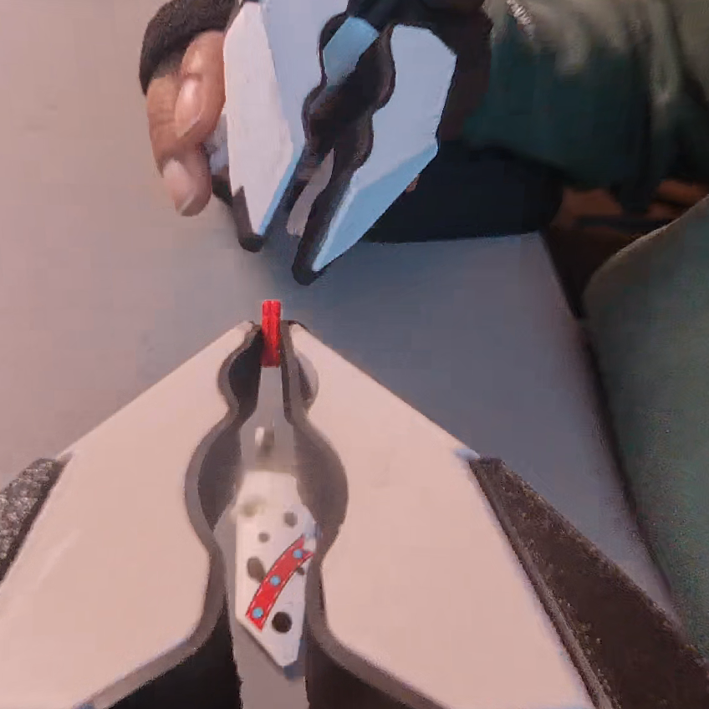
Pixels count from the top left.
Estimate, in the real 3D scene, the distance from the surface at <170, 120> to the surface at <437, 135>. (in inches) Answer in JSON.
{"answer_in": 3.1}
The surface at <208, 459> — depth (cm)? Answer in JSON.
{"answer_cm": 9.5}
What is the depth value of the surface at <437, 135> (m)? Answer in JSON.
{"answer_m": 0.207}
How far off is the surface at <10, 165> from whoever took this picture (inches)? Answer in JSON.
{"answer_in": 11.2}
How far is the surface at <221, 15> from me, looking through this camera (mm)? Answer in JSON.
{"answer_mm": 201}
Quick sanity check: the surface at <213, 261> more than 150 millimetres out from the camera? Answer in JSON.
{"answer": true}
